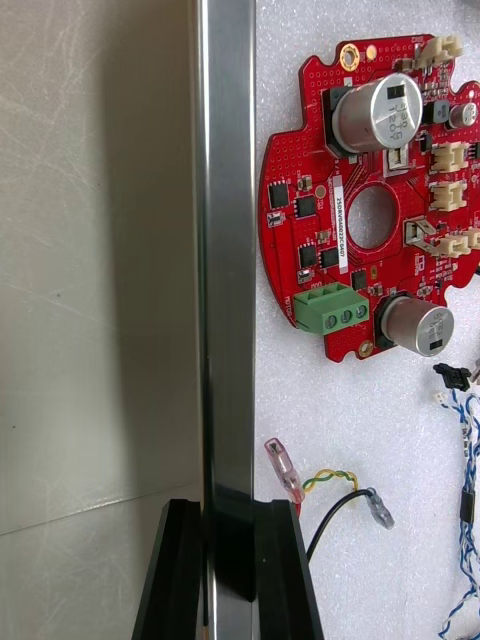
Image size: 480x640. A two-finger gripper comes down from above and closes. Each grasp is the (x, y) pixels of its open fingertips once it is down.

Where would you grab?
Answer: [[348, 47], [377, 187]]

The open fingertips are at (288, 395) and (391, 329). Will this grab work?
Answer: No

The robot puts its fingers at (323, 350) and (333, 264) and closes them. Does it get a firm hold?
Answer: Yes

